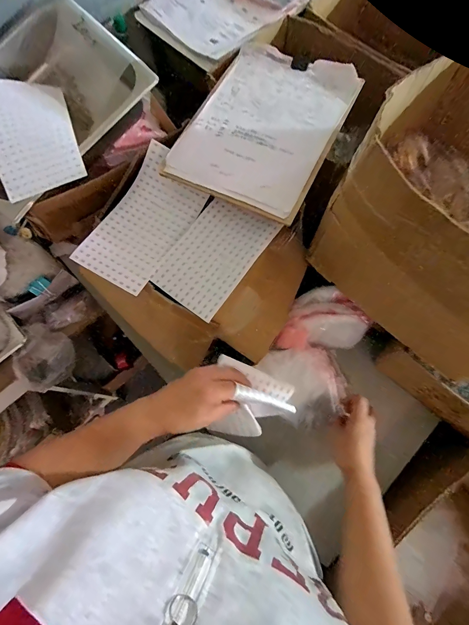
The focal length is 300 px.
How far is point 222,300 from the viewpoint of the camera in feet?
1.442

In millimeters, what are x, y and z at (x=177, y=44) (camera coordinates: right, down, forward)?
(-111, -523, 581)

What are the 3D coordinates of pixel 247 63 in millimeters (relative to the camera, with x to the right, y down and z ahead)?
(24, -439, 527)

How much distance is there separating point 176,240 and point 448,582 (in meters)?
0.747

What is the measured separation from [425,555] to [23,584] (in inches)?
26.57

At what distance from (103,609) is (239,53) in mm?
750

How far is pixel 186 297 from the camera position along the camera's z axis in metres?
0.451

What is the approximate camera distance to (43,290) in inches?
26.95

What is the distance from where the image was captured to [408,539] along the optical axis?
0.594m

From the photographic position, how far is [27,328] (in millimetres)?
693

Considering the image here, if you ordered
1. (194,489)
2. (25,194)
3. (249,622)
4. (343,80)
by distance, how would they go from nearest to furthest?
(249,622), (194,489), (25,194), (343,80)

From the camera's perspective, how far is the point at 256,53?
0.531 metres

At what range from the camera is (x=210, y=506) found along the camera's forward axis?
0.292 metres

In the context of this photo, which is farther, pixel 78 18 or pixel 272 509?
pixel 78 18

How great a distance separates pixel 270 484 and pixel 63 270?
2.077 ft

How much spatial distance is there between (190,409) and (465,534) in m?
0.573

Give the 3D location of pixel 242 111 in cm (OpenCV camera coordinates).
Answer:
(1.3, -33.5, 49.8)

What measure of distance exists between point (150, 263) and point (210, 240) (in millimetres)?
101

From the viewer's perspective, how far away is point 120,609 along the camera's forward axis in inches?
7.91

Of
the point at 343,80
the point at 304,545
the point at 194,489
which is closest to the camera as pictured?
the point at 194,489

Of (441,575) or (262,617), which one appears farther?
(441,575)

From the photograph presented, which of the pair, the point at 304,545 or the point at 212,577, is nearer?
the point at 212,577

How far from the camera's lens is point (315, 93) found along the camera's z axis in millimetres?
509
